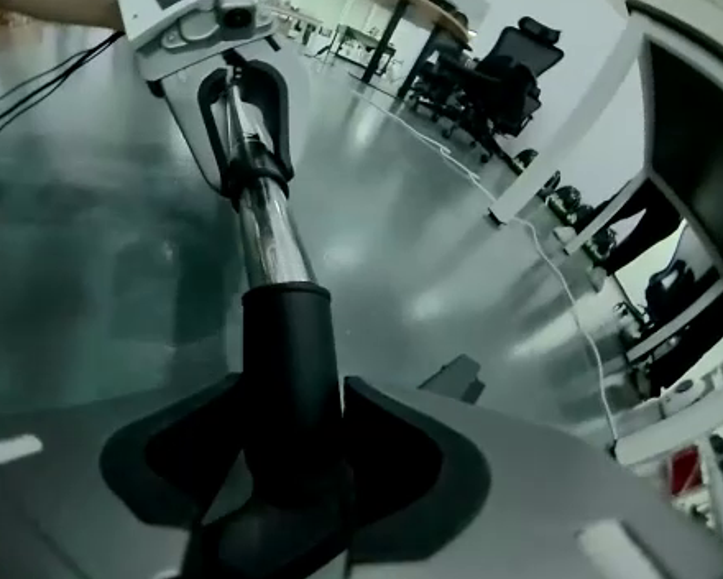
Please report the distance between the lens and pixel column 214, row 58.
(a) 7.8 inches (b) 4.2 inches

b

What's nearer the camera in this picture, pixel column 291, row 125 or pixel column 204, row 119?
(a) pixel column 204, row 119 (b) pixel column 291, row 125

a

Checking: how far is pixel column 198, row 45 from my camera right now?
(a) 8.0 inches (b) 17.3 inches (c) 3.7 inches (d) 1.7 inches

c

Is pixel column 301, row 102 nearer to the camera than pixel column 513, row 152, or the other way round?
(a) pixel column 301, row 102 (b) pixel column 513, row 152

a

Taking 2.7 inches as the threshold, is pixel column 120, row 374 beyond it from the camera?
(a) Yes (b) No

a

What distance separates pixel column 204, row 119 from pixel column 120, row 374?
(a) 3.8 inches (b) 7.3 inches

b

